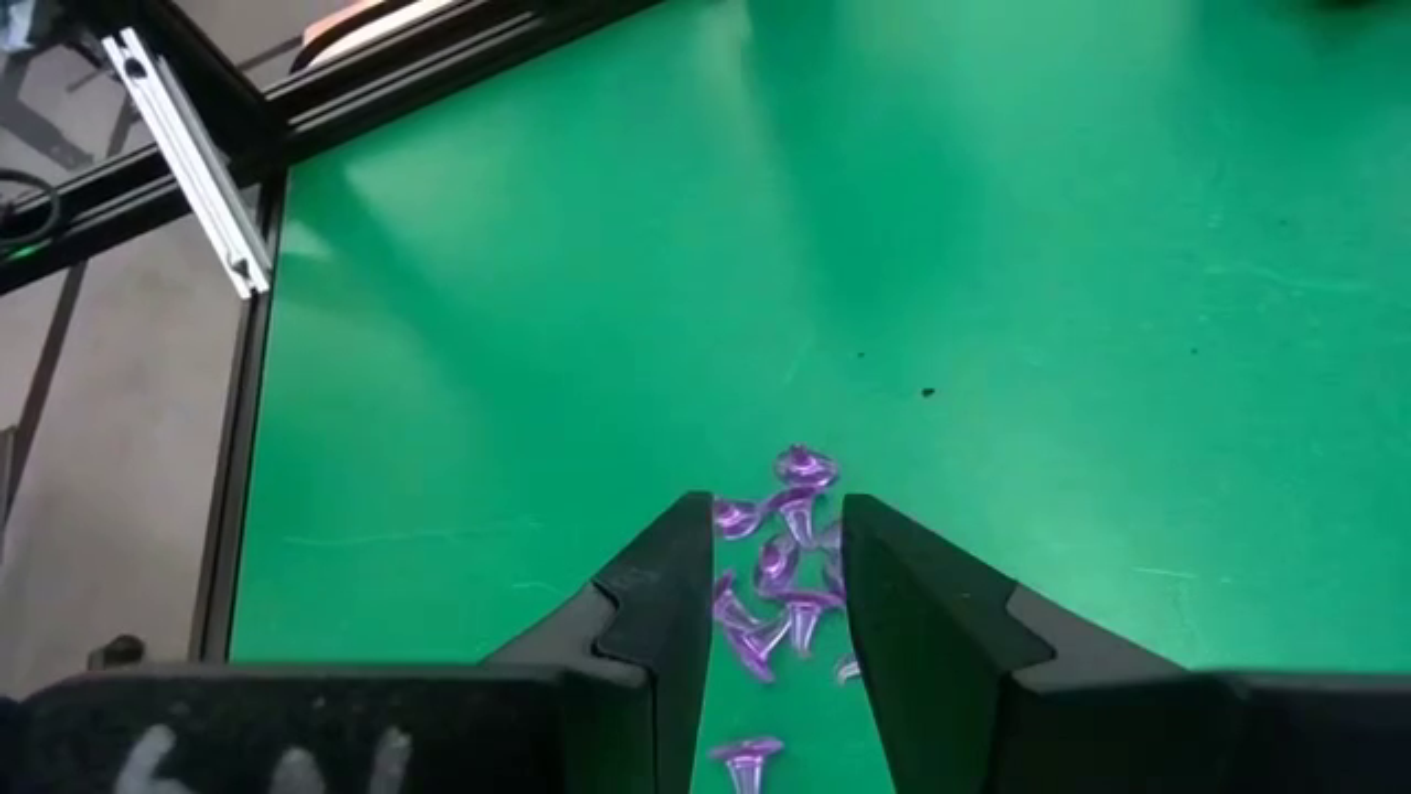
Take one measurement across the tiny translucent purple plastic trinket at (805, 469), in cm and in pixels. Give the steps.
Actual span ≈ 2.3 cm
Opposite edges: (777, 457), (831, 481)
Span in pixels = sqrt((831 - 777)^2 + (481 - 457)^2) = 59 px
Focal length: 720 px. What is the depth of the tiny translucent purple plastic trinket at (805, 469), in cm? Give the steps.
Distance = focal length * actual span / span in pixels = 720 * 2.3 / 59 = 28.1 cm
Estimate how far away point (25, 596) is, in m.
1.320
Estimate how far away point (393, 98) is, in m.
0.481
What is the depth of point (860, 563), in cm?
9.1
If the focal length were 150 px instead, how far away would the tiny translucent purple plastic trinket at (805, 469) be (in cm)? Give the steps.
Distance = focal length * actual span / span in pixels = 150 * 2.3 / 59 = 5.8 cm
